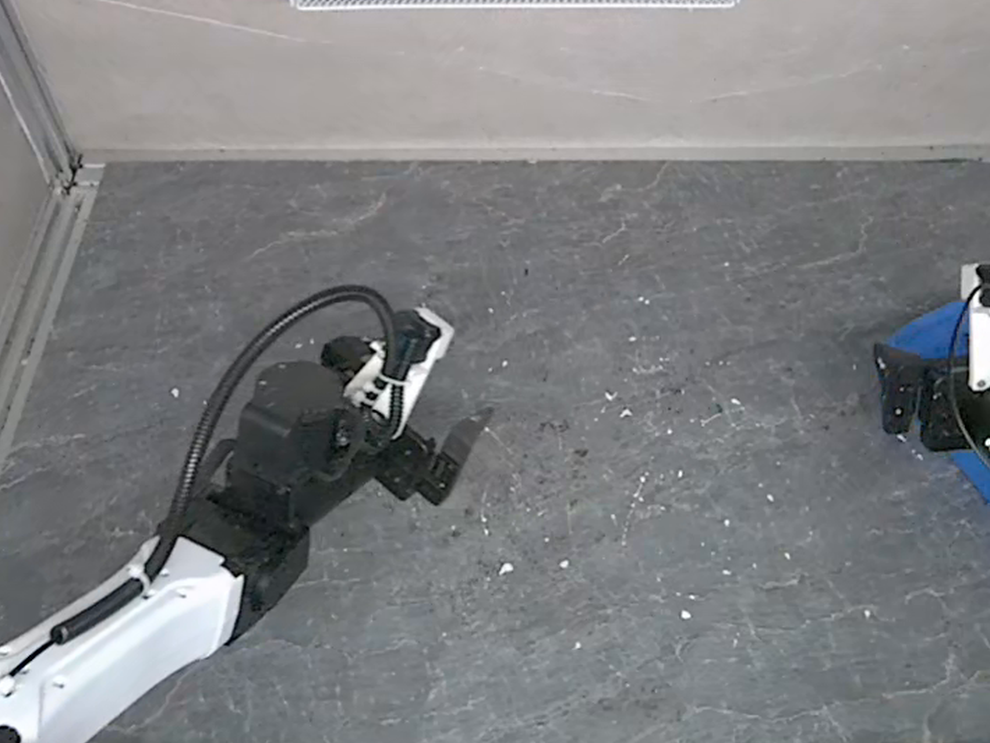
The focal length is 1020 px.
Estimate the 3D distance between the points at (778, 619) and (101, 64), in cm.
92.3
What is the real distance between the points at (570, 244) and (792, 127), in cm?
32.6
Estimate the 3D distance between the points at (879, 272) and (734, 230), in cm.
16.4
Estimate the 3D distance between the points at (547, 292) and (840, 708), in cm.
48.5
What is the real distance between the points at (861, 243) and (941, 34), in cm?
25.0
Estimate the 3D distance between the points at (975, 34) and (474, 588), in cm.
81.0
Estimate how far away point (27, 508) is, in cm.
94.2
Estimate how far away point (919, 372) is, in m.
0.756
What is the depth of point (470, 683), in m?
0.845
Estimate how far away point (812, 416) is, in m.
1.008
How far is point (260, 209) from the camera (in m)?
1.189
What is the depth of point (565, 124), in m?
1.242
